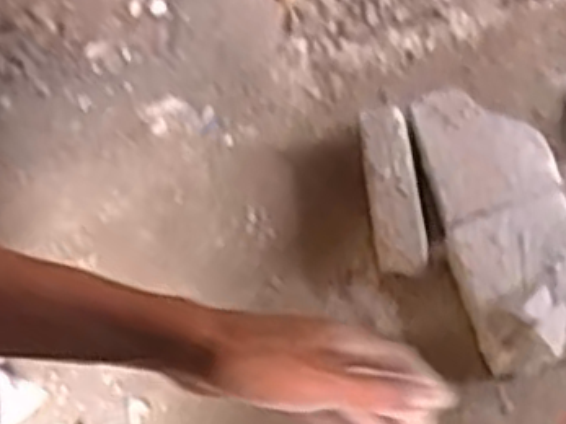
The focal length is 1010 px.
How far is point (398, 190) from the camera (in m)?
1.645
